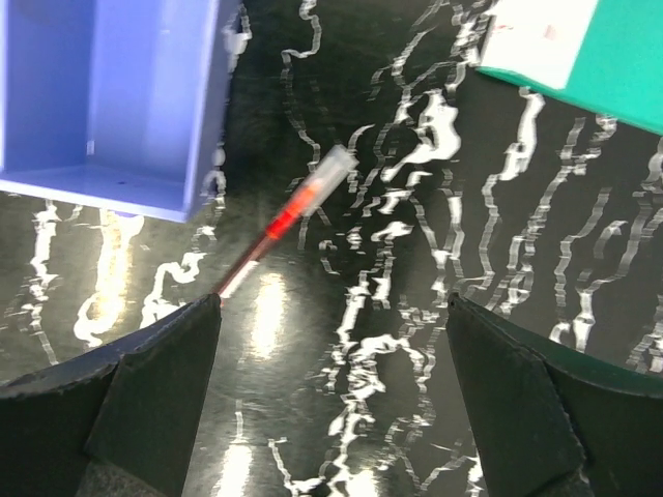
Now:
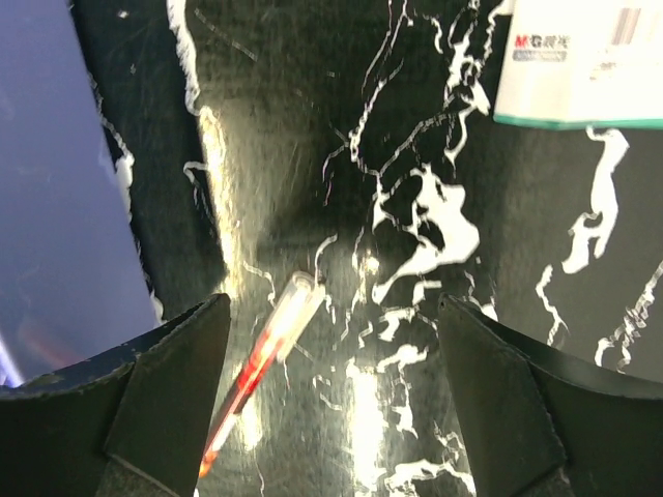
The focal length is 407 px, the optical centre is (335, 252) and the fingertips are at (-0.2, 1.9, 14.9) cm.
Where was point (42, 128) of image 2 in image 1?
out of view
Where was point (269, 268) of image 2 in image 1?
[319, 139]
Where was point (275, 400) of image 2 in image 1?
[287, 259]
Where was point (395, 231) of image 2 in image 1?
[406, 129]
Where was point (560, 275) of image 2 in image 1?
[499, 182]
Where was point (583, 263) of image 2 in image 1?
[513, 175]
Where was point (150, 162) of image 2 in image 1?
[261, 41]
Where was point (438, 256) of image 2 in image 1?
[431, 153]
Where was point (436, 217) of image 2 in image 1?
[436, 125]
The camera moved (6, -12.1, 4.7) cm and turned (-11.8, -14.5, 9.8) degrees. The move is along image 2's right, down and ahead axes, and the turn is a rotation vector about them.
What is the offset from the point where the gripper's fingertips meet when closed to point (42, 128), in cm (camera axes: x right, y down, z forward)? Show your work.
Same point in image 1: out of view, so can't triangulate
Estimated depth ≈ 14.5 cm
Right of the camera ≈ -10.6 cm
Down from the camera ≈ -4.5 cm
Offset = (right, down, depth) − fingertips = (-10.6, -4.5, 14.5) − (-0.2, 1.9, 14.9) = (-10.4, -6.4, -0.4) cm
Would closing now pinch that exact spot? no
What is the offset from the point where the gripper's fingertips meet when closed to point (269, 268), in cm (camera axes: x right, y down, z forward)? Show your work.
Same point in image 1: (319, 139)
Lens distortion: small
Corrected for the turn = (319, 139) rotated by (11.8, 14.5, -9.8) degrees = (397, 35)
Disparity in y = 35 − 268 = -233 px
Pixels from centre = 35 − 252 = -217 px
Depth = (focal length × move down − pixels from centre × move ahead) / disparity = (407 × (-12.1) − (-217) × 4.7) / (-233) = (-4924.7 − (-1019.9)) / (-233) = -3904.8 / (-233) = 16.8 cm
Right of the camera = (x − centre x) × depth / focal length = (269 − 335) × 16.8 / 407 = -2.7 cm
Down from the camera = (y − centre y) × depth / focal length = (268 − 252) × 16.8 / 407 = 0.7 cm
Offset = (right, down, depth) − fingertips = (-2.7, 0.7, 16.8) − (-0.2, 1.9, 14.9) = (-2.5, -1.2, 1.9) cm
Would closing now pinch that exact spot? no
